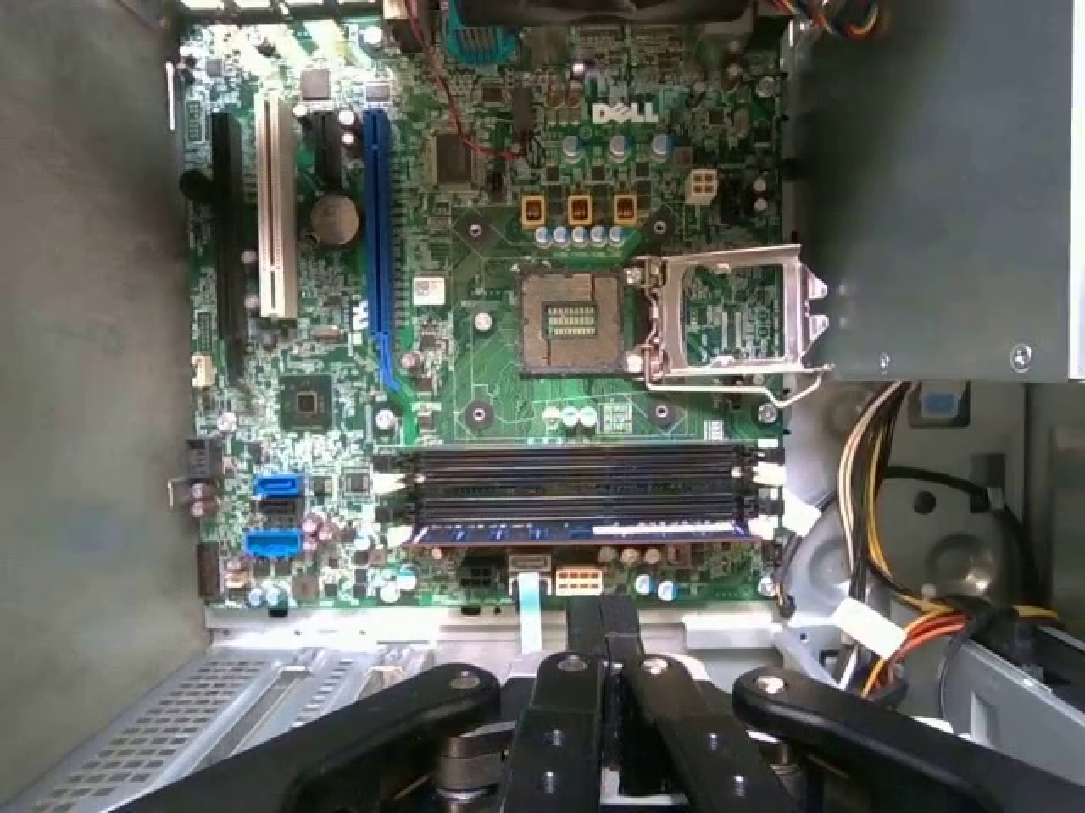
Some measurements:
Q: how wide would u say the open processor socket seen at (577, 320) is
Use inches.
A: Width-wise, the open processor socket seen at (577, 320) comes in at 1.6in.
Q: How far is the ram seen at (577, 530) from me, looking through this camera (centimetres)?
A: Along the camera's viewing axis, the ram seen at (577, 530) is 25.9cm out.
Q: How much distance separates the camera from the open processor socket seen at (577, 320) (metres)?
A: The range from the camera to the open processor socket seen at (577, 320) is 0.274m.
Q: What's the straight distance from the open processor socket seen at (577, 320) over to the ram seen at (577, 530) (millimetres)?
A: The estimated distance from the ram seen at (577, 530) to the open processor socket seen at (577, 320) is 84mm.
